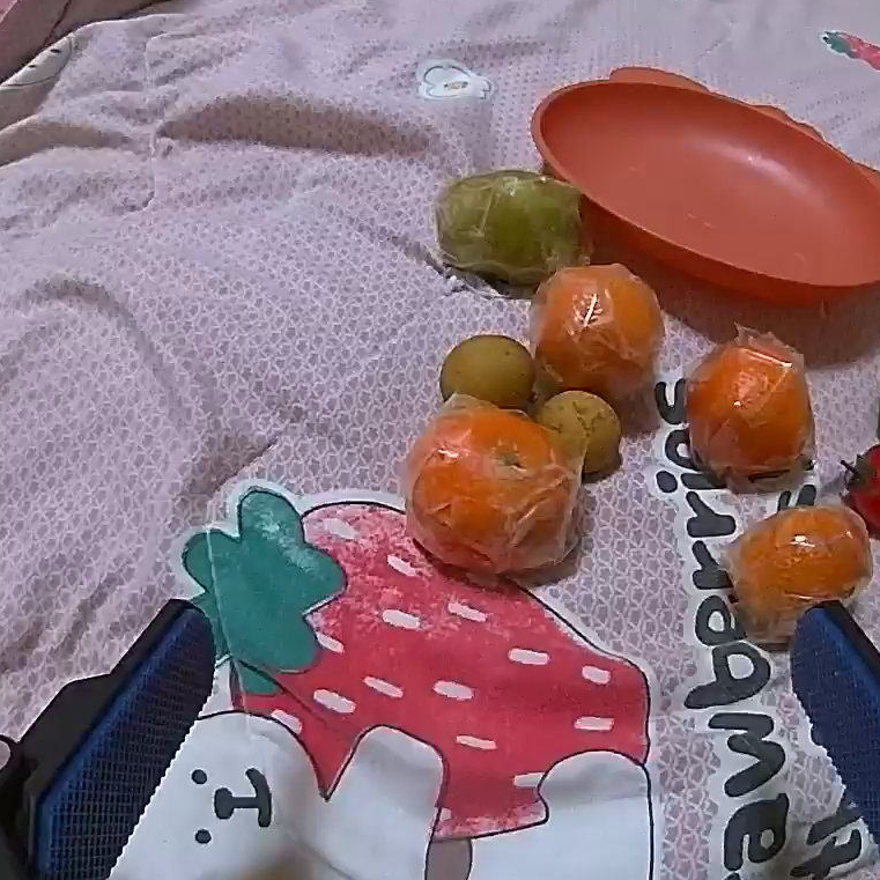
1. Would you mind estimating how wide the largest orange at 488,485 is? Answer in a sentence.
The true width of the largest orange at 488,485 is 4.2 cm.
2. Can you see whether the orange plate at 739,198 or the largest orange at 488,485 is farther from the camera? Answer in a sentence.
Of the orange plate at 739,198 and the largest orange at 488,485, the more distant from the viewpoint is the orange plate.
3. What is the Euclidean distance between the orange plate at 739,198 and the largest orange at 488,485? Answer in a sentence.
The real-world distance between the orange plate at 739,198 and the largest orange at 488,485 is approximately 18.8 cm.
